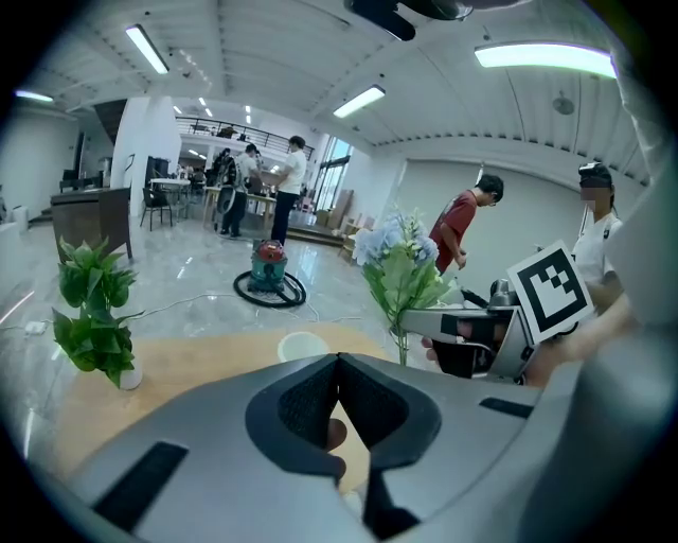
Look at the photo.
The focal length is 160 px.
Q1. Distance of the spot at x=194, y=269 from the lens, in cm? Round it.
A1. Around 133 centimetres.

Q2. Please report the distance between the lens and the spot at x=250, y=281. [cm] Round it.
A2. 137 centimetres, roughly.

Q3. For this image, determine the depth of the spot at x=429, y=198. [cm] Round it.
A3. It's 268 centimetres away.

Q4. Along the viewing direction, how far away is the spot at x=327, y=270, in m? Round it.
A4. 2.40 metres or so.

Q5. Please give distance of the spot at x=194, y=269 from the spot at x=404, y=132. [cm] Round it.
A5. About 412 centimetres apart.

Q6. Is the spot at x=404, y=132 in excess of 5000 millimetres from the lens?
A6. no

